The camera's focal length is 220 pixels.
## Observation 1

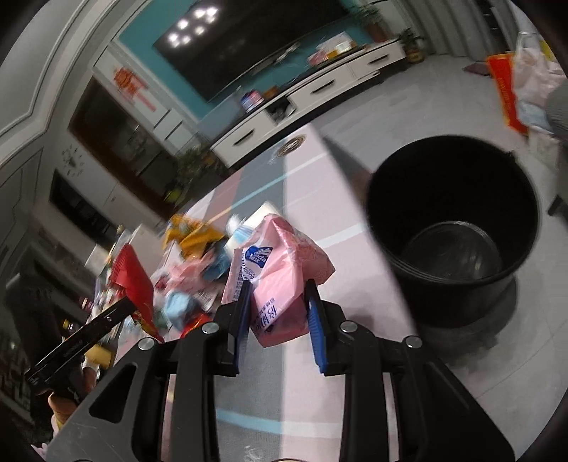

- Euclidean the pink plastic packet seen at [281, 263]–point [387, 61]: 2.18 m
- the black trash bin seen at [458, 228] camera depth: 0.30 m
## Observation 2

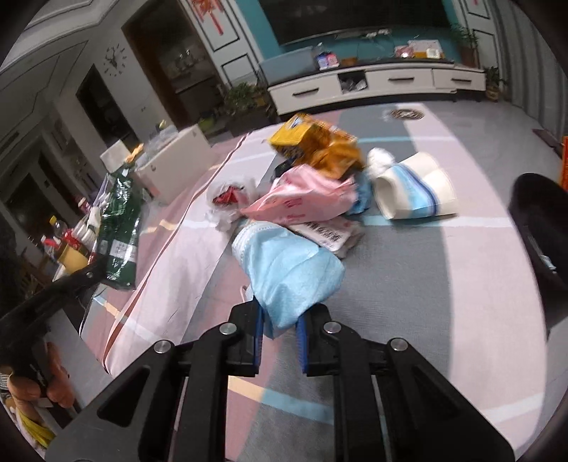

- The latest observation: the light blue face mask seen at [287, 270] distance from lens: 0.11 m
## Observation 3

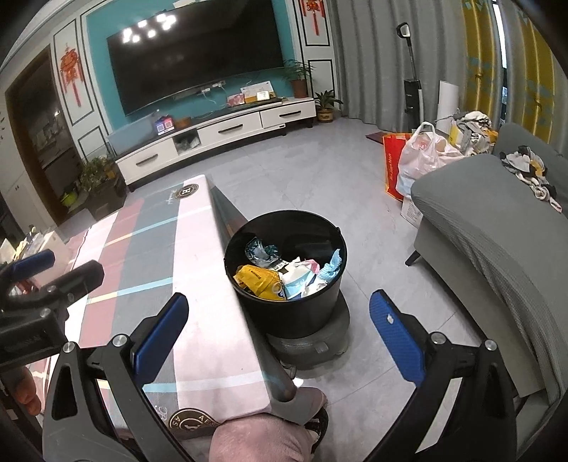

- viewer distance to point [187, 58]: 1.44 m
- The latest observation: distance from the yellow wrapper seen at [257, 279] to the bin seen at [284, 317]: 0.08 m
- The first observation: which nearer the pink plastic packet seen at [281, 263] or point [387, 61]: the pink plastic packet seen at [281, 263]
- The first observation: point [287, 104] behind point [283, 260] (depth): 1.61 m
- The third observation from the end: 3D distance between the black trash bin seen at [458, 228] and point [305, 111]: 1.74 m
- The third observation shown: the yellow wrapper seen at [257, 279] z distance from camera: 0.32 m
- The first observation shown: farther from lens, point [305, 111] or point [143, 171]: point [143, 171]
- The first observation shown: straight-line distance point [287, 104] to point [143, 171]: 2.59 m
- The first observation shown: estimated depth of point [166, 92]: 1.67 m
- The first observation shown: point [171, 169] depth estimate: 3.54 m
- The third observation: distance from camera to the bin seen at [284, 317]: 0.34 m
